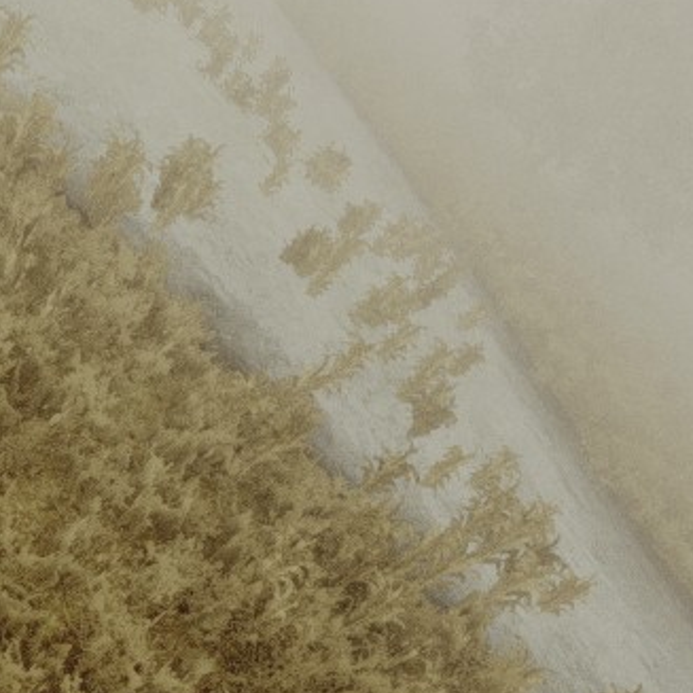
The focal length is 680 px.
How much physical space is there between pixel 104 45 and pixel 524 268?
10.6 metres

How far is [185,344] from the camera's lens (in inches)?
230

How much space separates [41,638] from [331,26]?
21489 millimetres

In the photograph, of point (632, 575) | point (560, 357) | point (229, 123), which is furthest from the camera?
point (560, 357)

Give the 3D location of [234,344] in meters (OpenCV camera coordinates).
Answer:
(-1.19, -0.04, 6.94)

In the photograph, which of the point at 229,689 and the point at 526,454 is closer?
the point at 229,689

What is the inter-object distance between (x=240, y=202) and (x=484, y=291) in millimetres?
6995

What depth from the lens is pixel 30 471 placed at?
3.91 m

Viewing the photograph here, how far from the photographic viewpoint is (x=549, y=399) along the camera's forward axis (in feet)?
43.4

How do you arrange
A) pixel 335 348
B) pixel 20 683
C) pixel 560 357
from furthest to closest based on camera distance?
pixel 560 357
pixel 335 348
pixel 20 683

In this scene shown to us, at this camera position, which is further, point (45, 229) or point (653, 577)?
point (653, 577)

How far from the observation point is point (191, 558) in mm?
4331

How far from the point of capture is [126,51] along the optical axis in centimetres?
1035

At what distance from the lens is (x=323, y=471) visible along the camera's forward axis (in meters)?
6.60

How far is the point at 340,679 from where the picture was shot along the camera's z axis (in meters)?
4.49

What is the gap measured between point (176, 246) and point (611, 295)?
19369 mm

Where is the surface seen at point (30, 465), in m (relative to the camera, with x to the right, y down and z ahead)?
(-2.02, 0.75, 4.15)

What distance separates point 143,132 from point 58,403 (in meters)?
5.47

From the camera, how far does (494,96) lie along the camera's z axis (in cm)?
2839

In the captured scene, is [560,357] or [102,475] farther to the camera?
[560,357]

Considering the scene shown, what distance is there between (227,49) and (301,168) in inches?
106

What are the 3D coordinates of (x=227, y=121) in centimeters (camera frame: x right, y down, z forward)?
(-212, -396, 1153)

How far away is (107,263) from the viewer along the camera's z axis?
5.71m
